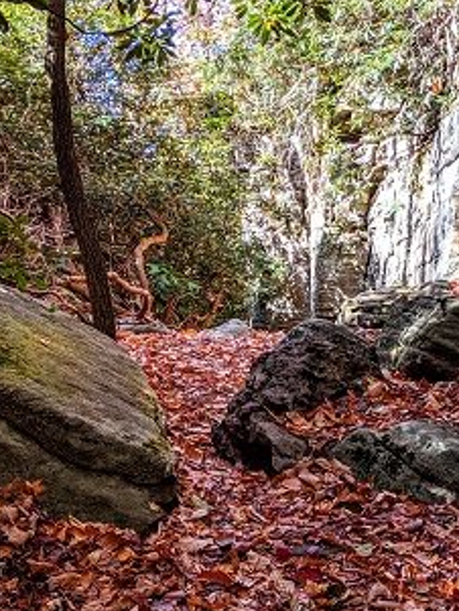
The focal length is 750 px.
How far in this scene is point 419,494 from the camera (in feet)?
15.8

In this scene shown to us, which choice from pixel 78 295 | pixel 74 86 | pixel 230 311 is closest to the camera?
pixel 78 295

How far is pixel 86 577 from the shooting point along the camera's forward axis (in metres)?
3.88

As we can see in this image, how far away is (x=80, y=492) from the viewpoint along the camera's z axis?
445cm

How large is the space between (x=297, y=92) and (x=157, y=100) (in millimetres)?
4003

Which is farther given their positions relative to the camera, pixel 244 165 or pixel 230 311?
pixel 244 165

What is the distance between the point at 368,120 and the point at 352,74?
1.73 m

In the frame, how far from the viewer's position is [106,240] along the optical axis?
44.8 feet

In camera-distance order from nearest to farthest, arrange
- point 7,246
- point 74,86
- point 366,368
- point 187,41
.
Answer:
1. point 366,368
2. point 7,246
3. point 74,86
4. point 187,41

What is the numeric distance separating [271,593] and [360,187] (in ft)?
47.3

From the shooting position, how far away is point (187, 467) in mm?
5608

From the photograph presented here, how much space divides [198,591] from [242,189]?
42.5ft

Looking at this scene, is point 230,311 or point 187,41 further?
point 187,41

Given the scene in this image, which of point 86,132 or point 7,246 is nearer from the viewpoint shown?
point 7,246

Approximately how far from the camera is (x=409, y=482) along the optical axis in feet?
16.1

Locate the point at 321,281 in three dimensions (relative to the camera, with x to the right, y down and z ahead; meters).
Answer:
(2.32, -0.57, 18.66)

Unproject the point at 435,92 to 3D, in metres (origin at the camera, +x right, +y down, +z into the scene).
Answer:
(3.80, -3.87, 13.96)

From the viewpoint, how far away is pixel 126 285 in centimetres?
1319

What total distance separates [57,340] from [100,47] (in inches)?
335

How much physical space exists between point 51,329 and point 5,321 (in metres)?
0.49

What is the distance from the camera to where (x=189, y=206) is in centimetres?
1440

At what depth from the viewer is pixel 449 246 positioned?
1299 cm

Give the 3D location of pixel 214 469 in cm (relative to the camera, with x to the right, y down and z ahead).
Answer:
(-11, 126, 567)
